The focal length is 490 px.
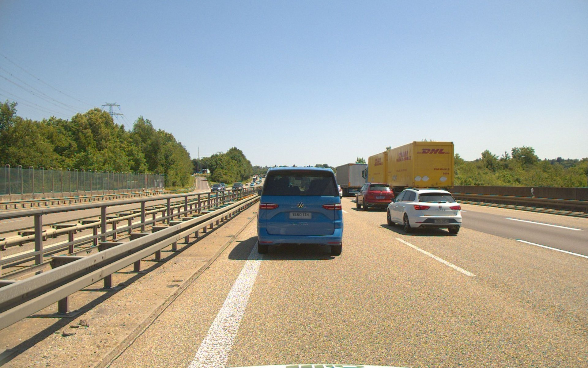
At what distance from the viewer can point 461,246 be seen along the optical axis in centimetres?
1261

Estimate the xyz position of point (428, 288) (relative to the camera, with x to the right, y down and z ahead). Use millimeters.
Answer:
(1963, 1544, 7501)

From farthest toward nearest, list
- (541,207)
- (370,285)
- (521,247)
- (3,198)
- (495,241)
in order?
1. (3,198)
2. (541,207)
3. (495,241)
4. (521,247)
5. (370,285)

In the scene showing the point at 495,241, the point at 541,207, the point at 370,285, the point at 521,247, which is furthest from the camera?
the point at 541,207

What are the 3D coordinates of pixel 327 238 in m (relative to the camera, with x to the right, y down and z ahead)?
(0.59, 1.14, 10.24)

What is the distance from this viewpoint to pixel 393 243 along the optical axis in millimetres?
13005

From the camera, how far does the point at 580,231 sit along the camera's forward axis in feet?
55.1

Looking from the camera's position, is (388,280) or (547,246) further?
(547,246)

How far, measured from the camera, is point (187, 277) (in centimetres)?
778

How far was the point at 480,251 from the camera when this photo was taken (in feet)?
38.5

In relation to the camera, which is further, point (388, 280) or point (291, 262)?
point (291, 262)

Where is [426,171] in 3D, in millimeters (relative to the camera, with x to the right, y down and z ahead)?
(7834, -564, 30326)

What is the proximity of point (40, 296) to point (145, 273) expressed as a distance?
3861 mm

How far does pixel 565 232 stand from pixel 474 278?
9919mm

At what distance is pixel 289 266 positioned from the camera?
30.7 ft

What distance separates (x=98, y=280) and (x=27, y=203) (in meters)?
43.6

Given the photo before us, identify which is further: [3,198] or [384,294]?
[3,198]

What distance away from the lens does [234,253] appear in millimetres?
10837

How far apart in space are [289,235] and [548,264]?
5202 mm

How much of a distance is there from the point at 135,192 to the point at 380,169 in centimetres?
5004

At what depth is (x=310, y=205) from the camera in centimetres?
1032

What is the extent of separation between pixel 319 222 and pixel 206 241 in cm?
347

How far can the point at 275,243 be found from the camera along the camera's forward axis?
403 inches
